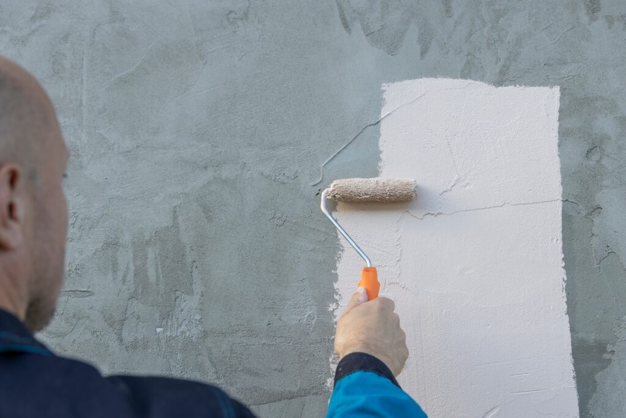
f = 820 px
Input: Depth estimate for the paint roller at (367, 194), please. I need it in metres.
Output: Roughly 1.562 m
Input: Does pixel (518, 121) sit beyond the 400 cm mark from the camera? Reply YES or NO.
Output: NO
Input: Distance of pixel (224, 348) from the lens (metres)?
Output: Roughly 1.599 m
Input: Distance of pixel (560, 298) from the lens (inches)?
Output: Roughly 59.6 in
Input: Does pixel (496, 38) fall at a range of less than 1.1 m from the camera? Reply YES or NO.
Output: NO
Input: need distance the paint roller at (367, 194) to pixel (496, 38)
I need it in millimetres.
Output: Roughly 401 mm
